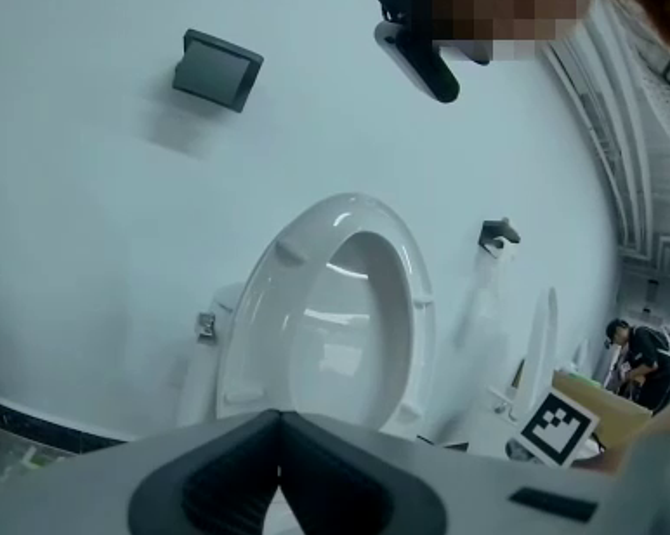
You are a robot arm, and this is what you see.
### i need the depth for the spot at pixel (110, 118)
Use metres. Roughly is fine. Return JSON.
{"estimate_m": 0.41}

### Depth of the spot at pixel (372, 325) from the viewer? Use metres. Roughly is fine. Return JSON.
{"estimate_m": 0.45}

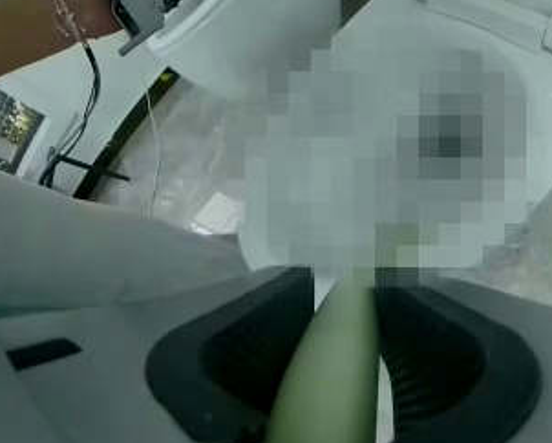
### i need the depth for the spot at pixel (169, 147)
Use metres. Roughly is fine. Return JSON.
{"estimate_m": 1.28}

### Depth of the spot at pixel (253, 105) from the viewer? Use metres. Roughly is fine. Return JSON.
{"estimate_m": 1.02}

